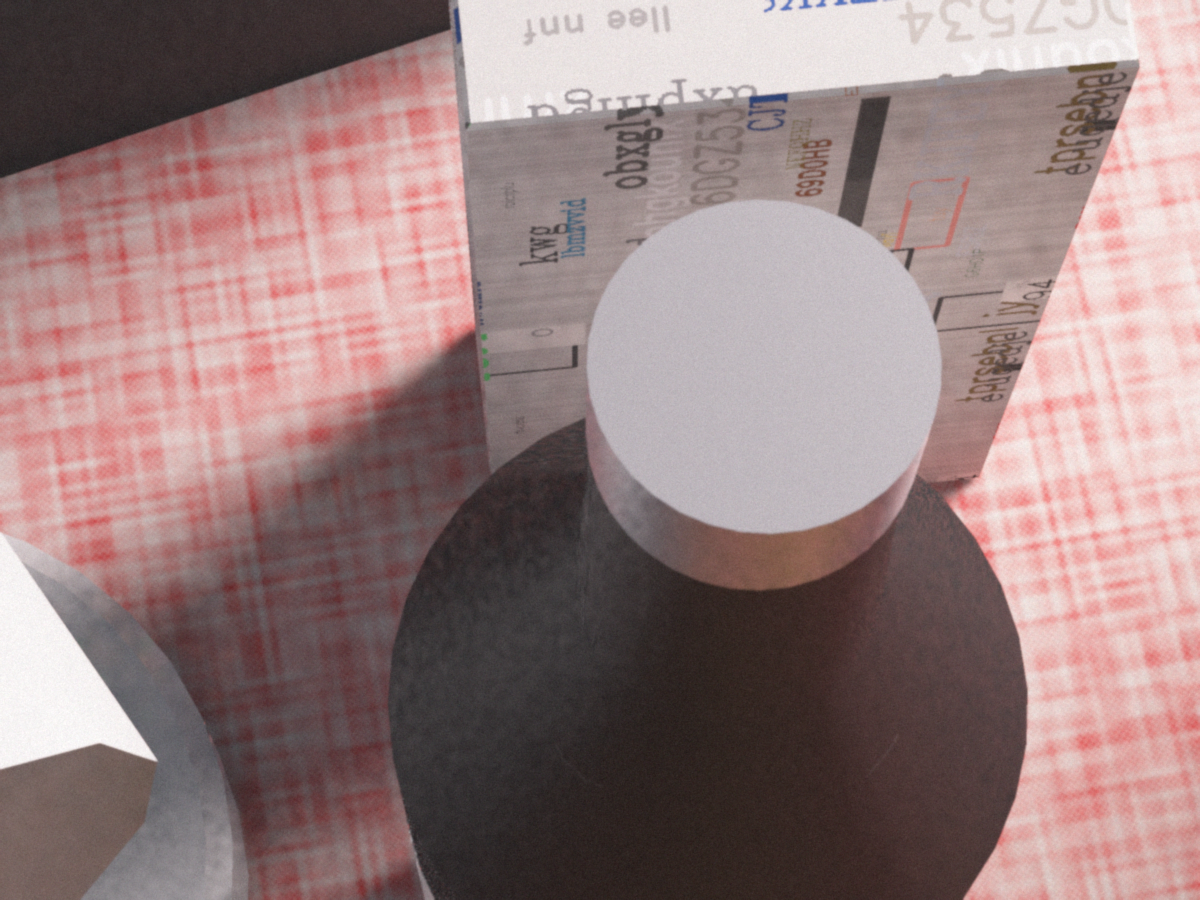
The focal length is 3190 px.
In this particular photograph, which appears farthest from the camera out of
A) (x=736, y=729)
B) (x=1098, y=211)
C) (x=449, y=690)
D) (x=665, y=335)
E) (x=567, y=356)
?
(x=1098, y=211)

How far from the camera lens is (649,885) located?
348 mm

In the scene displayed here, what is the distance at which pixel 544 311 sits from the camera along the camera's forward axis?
479 millimetres

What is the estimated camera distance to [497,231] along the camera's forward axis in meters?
0.447

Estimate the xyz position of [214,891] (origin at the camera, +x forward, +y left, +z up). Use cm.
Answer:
(52.4, 6.3, -7.2)

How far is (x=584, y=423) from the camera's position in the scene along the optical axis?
38.4cm

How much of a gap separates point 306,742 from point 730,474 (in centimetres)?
31.1

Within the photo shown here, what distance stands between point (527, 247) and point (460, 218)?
0.146 m

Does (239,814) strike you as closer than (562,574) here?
No

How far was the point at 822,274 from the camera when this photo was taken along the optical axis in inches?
10.72

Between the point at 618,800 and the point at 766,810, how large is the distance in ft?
0.052

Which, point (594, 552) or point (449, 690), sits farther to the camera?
point (449, 690)

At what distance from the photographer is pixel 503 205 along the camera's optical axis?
0.439 metres

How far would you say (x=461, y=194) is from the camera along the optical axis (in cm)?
60.1

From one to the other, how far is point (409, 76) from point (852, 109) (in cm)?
20.1

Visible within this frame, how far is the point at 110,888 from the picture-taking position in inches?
20.59

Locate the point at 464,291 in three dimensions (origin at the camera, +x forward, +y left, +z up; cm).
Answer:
(59.4, 2.5, 2.9)
